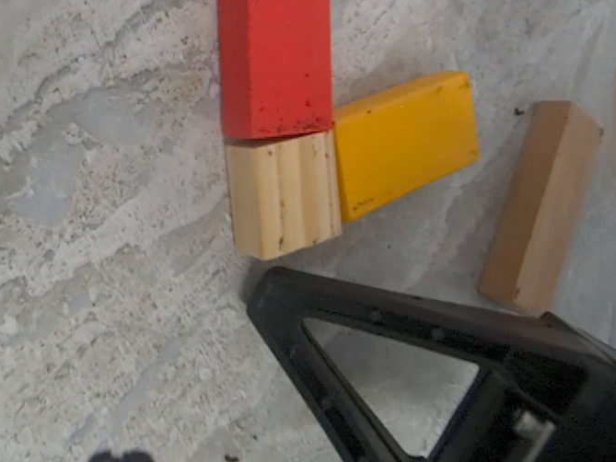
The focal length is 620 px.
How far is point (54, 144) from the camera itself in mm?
144

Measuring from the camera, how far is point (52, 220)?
0.147 meters

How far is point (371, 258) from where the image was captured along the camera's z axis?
22.8 centimetres

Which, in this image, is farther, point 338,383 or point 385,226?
point 385,226

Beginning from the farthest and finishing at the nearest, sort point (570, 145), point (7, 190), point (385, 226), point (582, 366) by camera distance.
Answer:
point (570, 145)
point (385, 226)
point (582, 366)
point (7, 190)

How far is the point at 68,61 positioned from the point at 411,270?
14.5 cm

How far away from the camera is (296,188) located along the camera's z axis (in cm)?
18.0

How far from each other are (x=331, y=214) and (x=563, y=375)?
63mm

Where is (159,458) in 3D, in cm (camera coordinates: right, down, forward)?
(-4.3, 6.0, 18.1)

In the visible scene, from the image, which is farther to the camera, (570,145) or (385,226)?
(570,145)

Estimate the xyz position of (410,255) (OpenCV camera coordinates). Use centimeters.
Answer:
(3.2, 0.6, 24.1)

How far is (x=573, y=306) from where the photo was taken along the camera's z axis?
1.039ft

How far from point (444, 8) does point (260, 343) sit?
0.128 m

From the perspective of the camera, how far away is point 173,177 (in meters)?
0.169

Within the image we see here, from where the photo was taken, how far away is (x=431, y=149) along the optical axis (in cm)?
21.6

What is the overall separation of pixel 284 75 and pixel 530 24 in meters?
0.139

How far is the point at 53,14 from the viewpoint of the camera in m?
0.137

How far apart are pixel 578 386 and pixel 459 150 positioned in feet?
0.279

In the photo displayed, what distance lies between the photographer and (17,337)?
146 millimetres

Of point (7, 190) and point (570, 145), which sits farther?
point (570, 145)

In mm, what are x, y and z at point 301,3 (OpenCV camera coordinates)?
(-2, -59, 171)

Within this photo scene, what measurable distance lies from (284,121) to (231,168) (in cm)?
2.0

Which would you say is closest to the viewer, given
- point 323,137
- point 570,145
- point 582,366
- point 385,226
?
point 582,366
